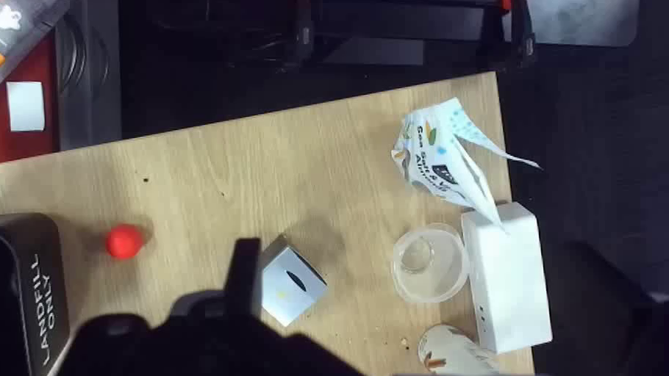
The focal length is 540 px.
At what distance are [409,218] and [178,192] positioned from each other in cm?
29.4

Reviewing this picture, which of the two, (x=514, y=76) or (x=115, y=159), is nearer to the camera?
(x=115, y=159)

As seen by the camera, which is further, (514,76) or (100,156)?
(514,76)

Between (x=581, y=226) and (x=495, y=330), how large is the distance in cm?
116.1

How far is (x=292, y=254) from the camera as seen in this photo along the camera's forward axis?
60.1 centimetres

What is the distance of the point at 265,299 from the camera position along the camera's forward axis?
0.602 metres

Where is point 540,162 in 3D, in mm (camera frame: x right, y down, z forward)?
(618, -76, 1650)

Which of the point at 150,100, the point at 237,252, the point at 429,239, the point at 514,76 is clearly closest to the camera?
the point at 237,252

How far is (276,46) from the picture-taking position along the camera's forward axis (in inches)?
25.72

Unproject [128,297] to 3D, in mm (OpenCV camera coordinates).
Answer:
(-251, 134, 643)

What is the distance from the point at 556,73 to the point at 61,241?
1456 mm

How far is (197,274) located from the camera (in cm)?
65.8

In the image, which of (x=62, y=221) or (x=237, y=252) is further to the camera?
(x=62, y=221)

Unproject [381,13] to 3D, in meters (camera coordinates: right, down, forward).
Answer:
(0.055, -0.204, 0.635)

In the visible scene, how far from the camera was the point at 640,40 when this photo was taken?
1673mm

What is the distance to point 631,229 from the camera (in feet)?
5.731

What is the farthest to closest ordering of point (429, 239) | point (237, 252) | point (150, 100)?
point (150, 100) > point (429, 239) > point (237, 252)

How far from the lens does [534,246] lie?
2.245 feet

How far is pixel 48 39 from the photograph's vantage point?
0.765m

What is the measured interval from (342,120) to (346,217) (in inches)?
4.87

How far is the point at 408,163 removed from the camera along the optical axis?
63.0 centimetres

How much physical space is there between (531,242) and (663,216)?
1344 millimetres
